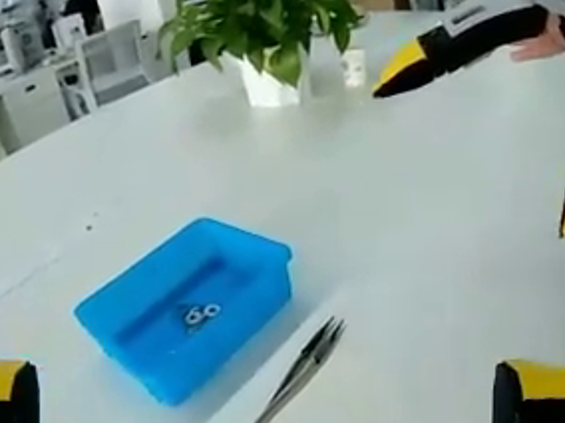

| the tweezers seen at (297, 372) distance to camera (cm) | 31 |
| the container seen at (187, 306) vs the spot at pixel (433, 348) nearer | spot at pixel (433, 348) |
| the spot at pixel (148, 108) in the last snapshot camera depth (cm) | 99 |
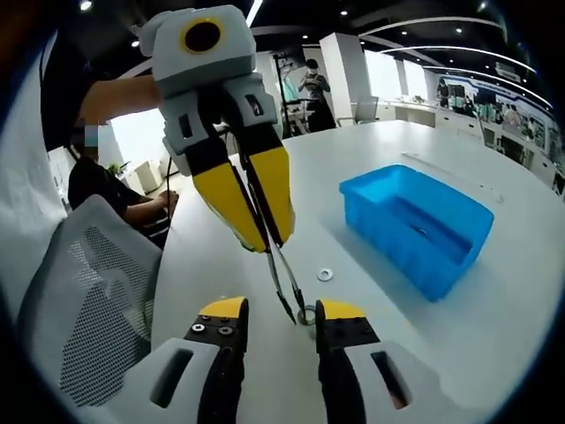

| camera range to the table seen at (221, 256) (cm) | 23 |
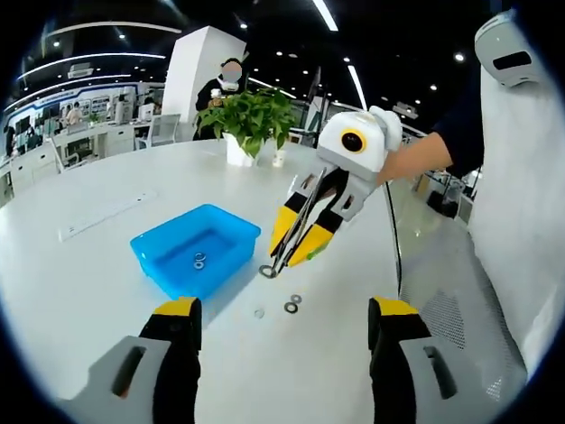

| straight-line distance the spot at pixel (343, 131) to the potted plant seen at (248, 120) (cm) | 53 |
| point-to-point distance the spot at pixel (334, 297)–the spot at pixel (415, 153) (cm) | 27 |
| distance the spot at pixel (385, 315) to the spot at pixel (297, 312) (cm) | 18 |
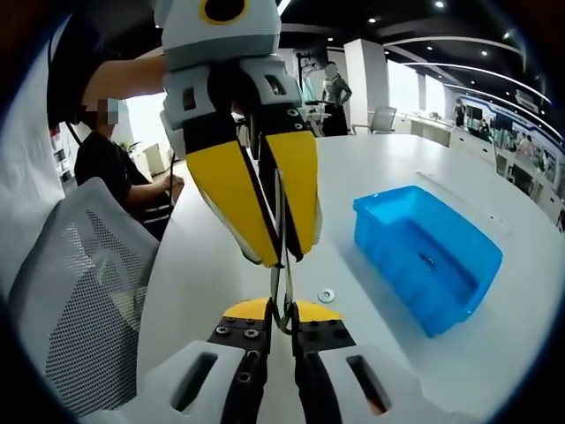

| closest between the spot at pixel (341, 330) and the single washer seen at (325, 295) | spot at pixel (341, 330) |
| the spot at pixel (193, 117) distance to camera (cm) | 7 |
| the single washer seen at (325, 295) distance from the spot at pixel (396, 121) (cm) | 341 |
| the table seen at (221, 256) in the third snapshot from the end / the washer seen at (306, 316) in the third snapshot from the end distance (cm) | 13 |
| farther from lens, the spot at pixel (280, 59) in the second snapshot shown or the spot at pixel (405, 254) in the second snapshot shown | spot at pixel (280, 59) in the second snapshot shown |
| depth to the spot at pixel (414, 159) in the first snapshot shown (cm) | 56 |
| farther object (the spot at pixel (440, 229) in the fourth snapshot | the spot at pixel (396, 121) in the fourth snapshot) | spot at pixel (396, 121) in the fourth snapshot |
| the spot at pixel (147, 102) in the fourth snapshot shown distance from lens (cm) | 282 |
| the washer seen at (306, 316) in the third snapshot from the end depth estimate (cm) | 14 |
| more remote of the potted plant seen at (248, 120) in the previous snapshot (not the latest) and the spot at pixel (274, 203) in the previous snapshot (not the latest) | potted plant seen at (248, 120) in the previous snapshot (not the latest) |
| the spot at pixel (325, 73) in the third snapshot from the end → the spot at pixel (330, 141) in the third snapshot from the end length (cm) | 448 |
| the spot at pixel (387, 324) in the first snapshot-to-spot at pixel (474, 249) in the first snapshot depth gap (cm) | 5 |
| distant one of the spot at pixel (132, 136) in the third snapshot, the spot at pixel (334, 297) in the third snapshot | spot at pixel (132, 136) in the third snapshot |
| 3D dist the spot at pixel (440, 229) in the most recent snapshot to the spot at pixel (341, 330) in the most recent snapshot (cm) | 21 |
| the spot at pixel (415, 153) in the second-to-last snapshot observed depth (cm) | 25 |
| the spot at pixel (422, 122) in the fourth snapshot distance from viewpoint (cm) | 212 |
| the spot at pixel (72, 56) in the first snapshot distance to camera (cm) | 253 |
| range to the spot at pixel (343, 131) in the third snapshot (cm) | 17 |
